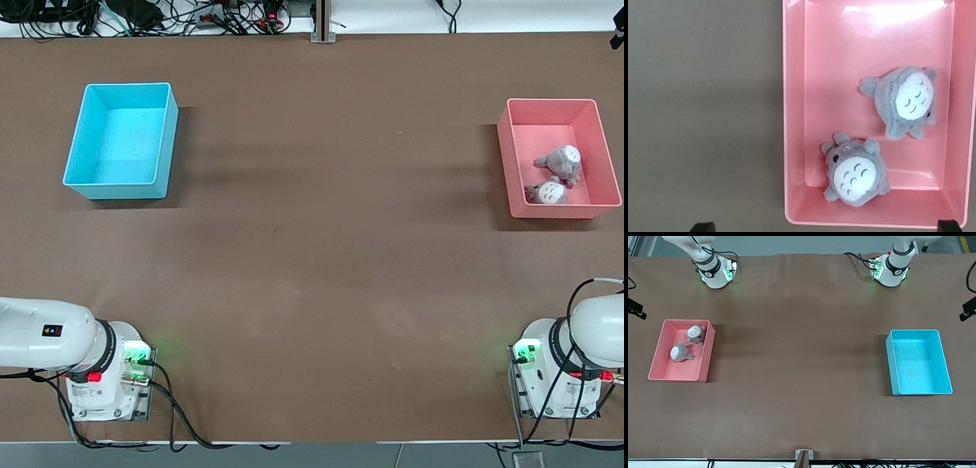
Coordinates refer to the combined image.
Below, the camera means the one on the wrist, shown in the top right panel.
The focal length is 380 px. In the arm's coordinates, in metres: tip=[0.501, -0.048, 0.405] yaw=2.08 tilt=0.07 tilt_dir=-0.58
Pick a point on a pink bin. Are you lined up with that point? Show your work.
Pink bin: pixel (792, 99)
Where the gripper would land: (858, 91)
Offset right in the picture: about -0.086 m
Offset up in the picture: about -0.002 m
Picture right, in the arm's axes = (cos(yaw), sin(yaw)) = (cos(2.08), sin(2.08)) = (-0.487, 0.873)
Picture up, in the arm's axes = (-sin(yaw), cos(yaw)) = (-0.873, -0.487)
Move = offset right * picture right + offset up * picture up = -0.086 * (-0.487, 0.873) + (-0.002) * (-0.873, -0.487) = (0.044, -0.074) m
Goal = tip + move = (0.501, -0.048) + (0.044, -0.074) = (0.545, -0.122) m
Distance to move = sqrt(0.044^2 + (-0.074)^2) = 0.086 m
Lined up (within 0.02 m)? 0.086 >= 0.02, so no
